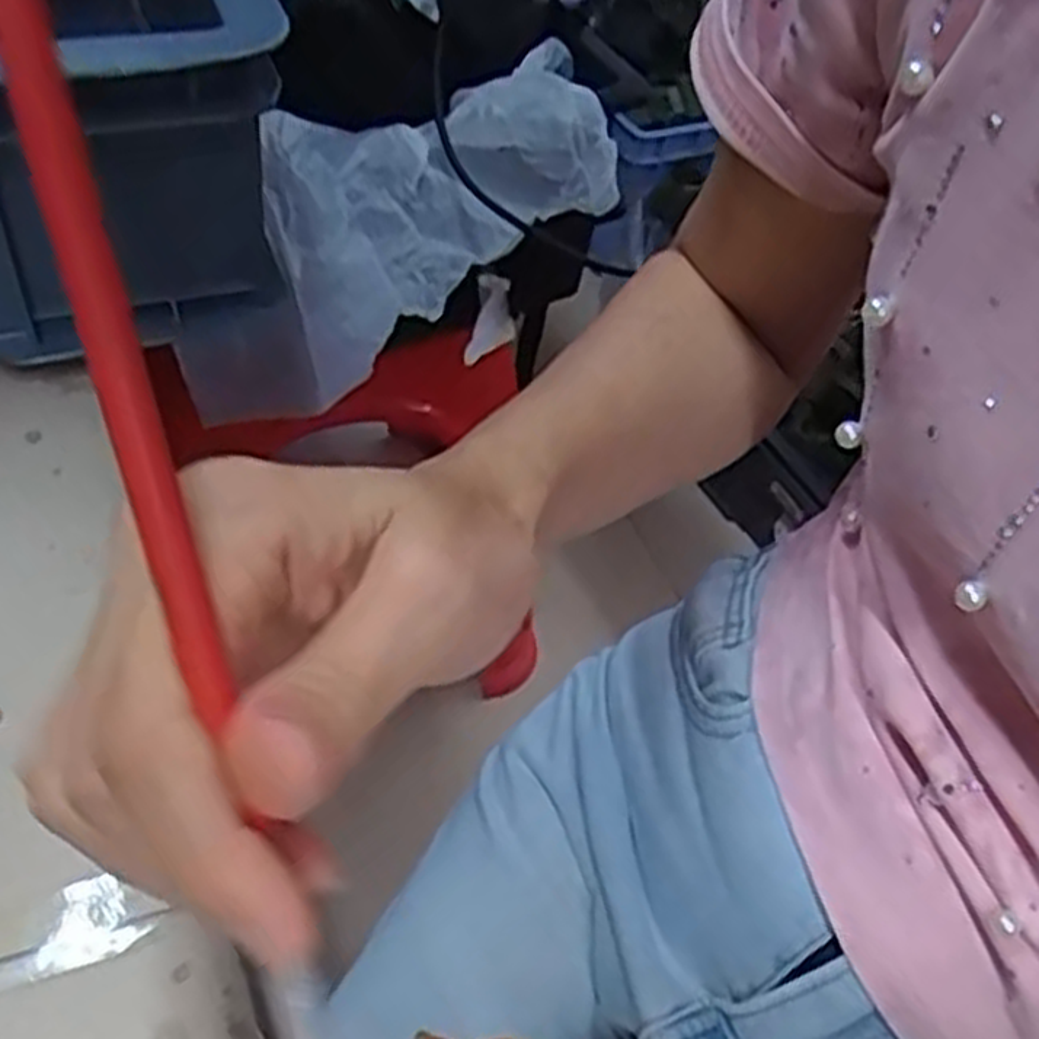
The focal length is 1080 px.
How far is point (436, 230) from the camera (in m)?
0.653
